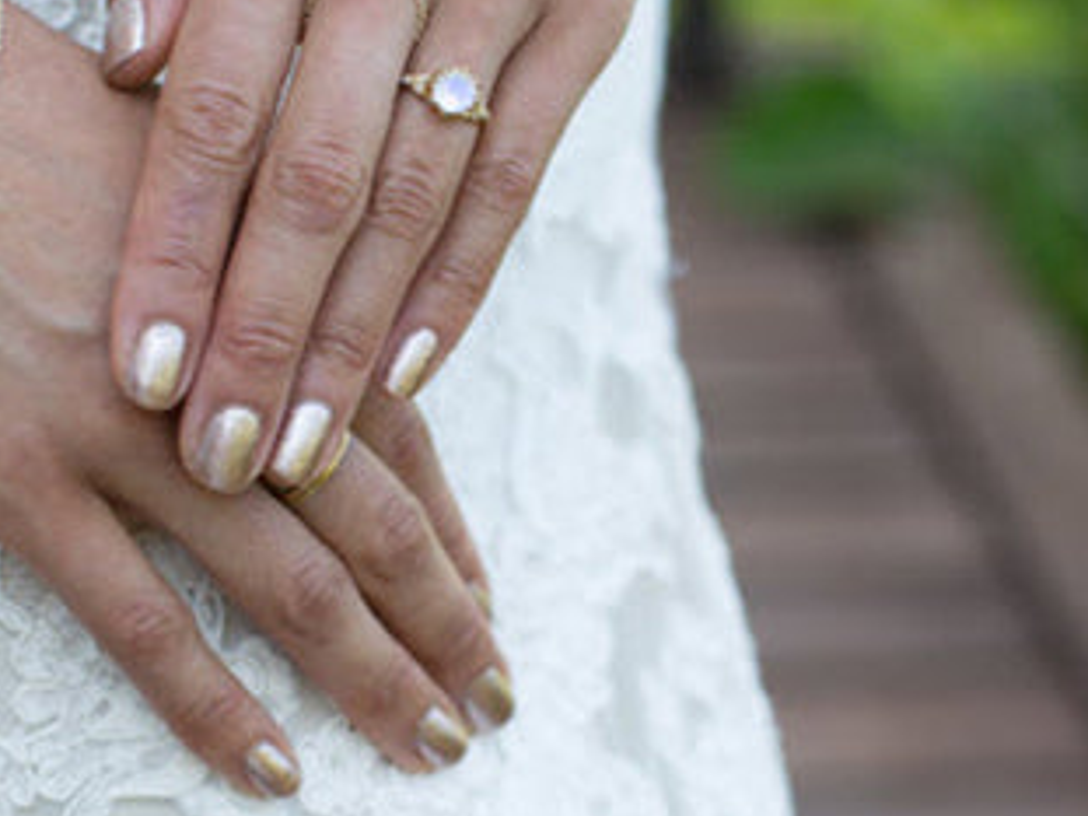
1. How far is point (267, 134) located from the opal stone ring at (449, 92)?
About 3.9 centimetres apart.
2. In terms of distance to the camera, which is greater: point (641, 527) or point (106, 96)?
I'd go with point (641, 527).
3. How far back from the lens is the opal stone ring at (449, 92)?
69.4 centimetres.
